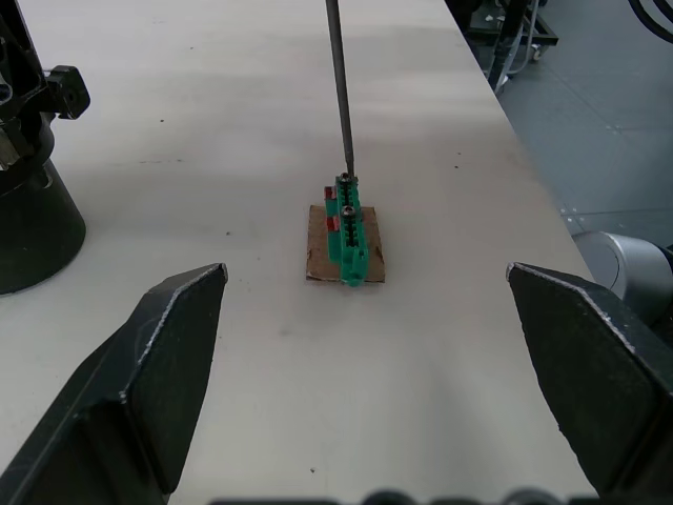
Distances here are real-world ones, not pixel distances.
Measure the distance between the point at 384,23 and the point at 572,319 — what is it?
31.2cm

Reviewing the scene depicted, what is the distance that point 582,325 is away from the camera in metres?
0.072

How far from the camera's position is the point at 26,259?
13.7 cm

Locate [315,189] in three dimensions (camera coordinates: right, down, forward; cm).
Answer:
(-0.9, -2.7, 18.5)

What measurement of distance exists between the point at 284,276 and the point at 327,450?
6.2 cm

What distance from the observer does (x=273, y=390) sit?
0.123 meters

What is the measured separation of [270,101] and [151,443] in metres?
0.206

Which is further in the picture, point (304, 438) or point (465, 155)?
point (465, 155)

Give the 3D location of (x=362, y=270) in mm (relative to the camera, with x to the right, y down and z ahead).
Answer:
(9, 7, 141)

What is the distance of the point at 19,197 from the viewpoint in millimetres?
126

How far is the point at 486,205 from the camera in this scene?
0.593ft

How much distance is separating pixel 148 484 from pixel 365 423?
0.065 meters

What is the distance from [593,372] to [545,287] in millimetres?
20

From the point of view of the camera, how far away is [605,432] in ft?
0.218

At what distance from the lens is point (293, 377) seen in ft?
0.413

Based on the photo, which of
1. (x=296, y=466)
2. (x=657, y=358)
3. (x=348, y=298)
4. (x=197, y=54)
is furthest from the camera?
(x=197, y=54)

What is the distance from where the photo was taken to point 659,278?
0.998 ft

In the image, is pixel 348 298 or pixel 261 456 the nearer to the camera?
pixel 261 456

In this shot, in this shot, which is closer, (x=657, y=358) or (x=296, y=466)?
(x=657, y=358)

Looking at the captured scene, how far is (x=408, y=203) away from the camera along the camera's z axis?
0.180 m

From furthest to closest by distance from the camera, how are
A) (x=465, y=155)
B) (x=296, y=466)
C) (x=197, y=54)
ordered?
(x=197, y=54), (x=465, y=155), (x=296, y=466)

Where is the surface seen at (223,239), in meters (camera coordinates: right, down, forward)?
(-0.044, -0.004, 0.163)

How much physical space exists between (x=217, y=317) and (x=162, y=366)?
0.031 metres
